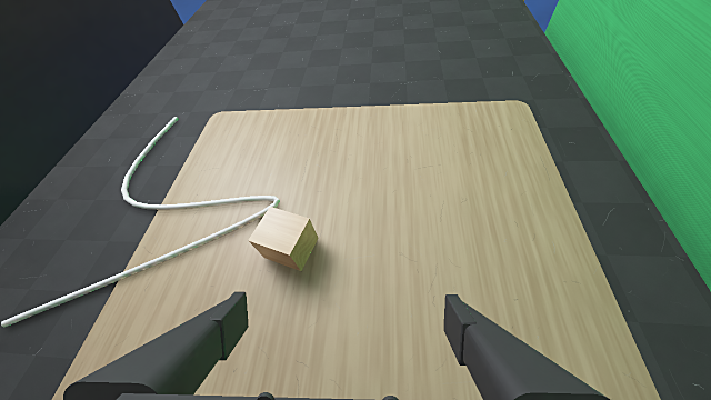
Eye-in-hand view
the block at (284, 238) left/right of gripper: left
gripper-frame up/down to the block at (284, 238): 10 mm up
pixel (278, 223) from fingertips, gripper axes: 63 mm to the left, then 20 mm up, then 97 mm forward
horizontal and vertical end effector correction for pixel (581, 142): 244 mm to the right, then 90 mm up
pixel (33, 277) offset left or right of the fingertips: 314 mm to the left
TCP approach offset of the block at (284, 238): 87 mm
TCP approach offset of pixel (581, 142): 185 mm
